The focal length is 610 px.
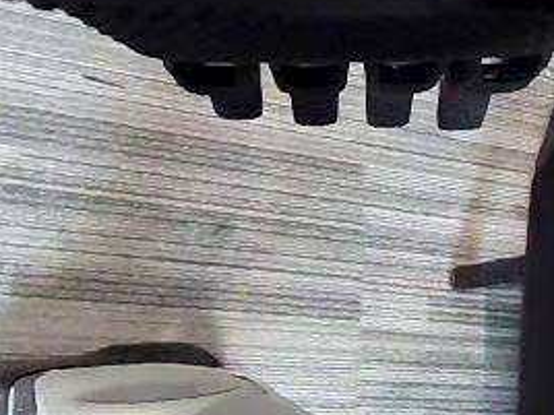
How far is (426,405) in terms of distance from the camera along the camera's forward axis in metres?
0.556

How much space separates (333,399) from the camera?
537 mm

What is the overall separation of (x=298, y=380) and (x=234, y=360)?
5.9 centimetres

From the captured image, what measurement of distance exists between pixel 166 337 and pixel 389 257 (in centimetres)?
20.7

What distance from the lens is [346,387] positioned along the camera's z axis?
0.540m

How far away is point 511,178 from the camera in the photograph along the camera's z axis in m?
0.598

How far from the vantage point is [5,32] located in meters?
0.502

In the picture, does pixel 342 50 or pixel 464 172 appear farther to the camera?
pixel 464 172

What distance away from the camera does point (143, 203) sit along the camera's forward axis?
0.515m

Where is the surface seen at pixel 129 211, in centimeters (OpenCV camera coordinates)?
(-11.7, 0.4, 51.2)

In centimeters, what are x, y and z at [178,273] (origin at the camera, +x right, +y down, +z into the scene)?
(-7.9, 5.4, 51.6)

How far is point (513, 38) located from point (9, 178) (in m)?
0.493

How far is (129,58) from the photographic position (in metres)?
0.521

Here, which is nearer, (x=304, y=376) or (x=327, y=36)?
(x=327, y=36)

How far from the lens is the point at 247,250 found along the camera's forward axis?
0.531 m

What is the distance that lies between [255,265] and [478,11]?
19.01 inches

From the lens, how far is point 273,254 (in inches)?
21.10

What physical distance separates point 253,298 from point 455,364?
0.205m

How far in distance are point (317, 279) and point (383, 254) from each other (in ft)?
0.222

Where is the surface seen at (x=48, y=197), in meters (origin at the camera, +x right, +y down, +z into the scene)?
(-0.174, -0.008, 0.501)
